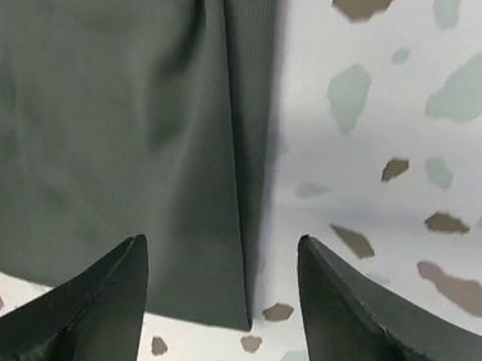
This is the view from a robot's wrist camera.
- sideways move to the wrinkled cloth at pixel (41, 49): left by 2.7 in
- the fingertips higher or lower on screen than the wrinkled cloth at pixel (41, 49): lower
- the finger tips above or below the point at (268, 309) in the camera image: above
